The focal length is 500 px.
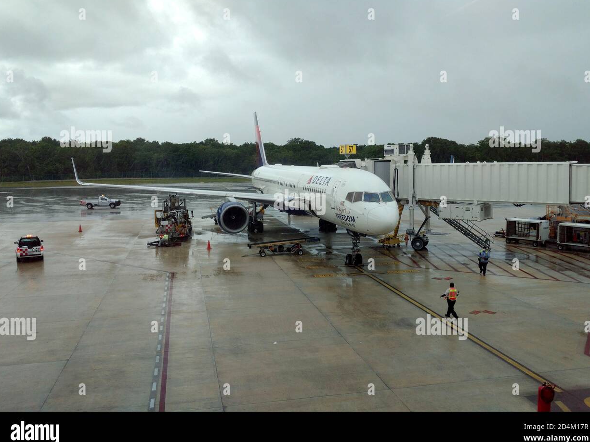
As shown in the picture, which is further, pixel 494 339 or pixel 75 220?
pixel 75 220

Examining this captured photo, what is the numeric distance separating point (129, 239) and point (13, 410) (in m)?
25.7

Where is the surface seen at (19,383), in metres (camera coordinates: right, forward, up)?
(-6.71, 12.13, -3.95)

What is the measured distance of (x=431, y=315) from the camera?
17247mm

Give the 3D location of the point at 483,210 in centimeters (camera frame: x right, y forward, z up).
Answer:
(1079, 2839, 61)

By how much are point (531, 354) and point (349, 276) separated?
10683mm

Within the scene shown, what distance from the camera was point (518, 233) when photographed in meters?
32.6

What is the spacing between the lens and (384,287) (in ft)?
69.6

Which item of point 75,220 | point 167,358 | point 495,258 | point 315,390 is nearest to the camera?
point 315,390

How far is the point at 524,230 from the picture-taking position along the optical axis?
32.3 meters

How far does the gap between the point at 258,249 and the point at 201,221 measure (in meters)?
17.6

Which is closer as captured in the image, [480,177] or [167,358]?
[167,358]

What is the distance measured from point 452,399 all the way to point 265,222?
34.8 m

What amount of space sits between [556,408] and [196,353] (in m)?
8.96

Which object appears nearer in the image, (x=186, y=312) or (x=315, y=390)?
(x=315, y=390)

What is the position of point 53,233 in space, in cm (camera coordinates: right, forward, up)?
(-1889, 3911, -98)

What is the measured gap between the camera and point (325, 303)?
18.8 m

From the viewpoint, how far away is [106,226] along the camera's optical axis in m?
43.4

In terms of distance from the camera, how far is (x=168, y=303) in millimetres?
19087

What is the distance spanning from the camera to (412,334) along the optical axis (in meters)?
15.3

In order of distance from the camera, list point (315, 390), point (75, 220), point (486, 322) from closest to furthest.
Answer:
point (315, 390)
point (486, 322)
point (75, 220)

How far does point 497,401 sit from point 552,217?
26.4 metres

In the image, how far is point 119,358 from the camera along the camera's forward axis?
13.6 meters
